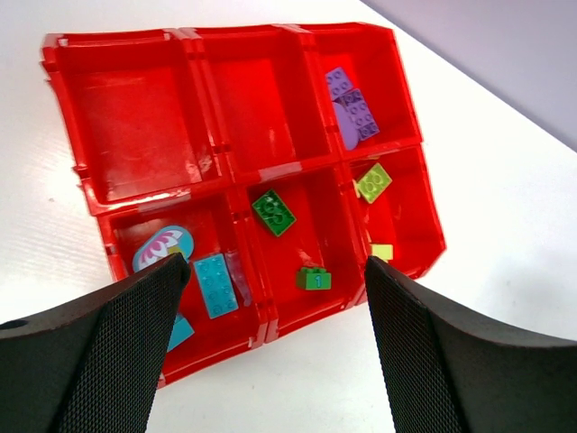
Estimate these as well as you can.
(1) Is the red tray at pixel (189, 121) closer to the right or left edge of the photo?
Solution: Left.
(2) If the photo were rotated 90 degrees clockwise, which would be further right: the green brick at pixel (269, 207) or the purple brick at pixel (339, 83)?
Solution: The purple brick.
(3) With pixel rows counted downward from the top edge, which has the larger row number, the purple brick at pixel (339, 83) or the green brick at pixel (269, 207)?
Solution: The green brick.
